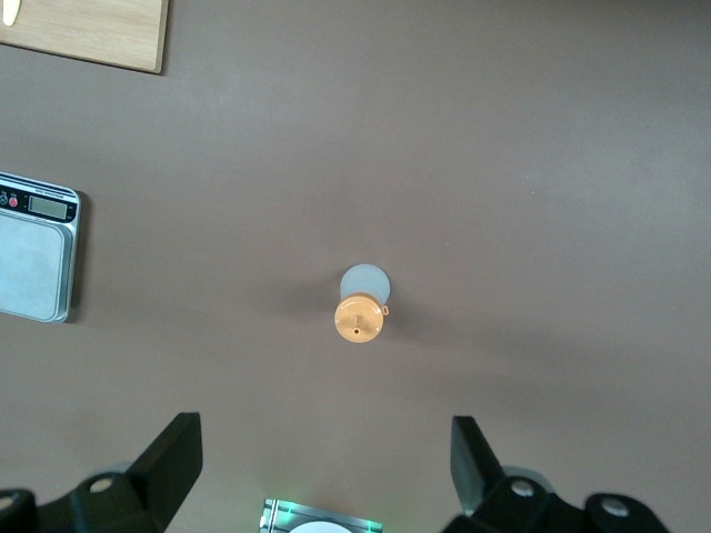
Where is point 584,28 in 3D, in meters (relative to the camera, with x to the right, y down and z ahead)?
(0.288, -0.306, 0.542)

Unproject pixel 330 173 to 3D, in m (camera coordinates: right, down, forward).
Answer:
(-0.039, -0.131, 0.594)

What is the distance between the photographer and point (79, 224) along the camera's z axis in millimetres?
616

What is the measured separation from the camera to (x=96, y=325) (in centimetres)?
65.6

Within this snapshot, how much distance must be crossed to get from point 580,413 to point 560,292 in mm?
191

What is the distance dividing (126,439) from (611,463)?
76.3cm

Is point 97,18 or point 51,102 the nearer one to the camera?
point 97,18

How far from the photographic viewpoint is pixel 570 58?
549 mm

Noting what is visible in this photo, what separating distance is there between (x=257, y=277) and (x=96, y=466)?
43.1 centimetres

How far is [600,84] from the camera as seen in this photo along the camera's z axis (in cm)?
55.3

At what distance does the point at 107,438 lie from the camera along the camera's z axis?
69.0 centimetres

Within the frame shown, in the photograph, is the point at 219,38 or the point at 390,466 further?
the point at 390,466

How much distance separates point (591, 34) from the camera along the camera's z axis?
1.781 feet

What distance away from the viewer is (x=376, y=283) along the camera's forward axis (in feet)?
1.85

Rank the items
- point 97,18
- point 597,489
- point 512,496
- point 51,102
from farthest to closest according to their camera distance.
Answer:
point 597,489 > point 51,102 > point 97,18 > point 512,496

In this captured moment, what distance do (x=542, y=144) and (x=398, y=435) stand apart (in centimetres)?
47.1

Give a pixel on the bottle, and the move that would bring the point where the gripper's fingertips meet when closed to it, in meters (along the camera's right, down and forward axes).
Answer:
[361,305], offset (0.014, -0.020, 0.299)

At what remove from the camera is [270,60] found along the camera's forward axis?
57.1 cm
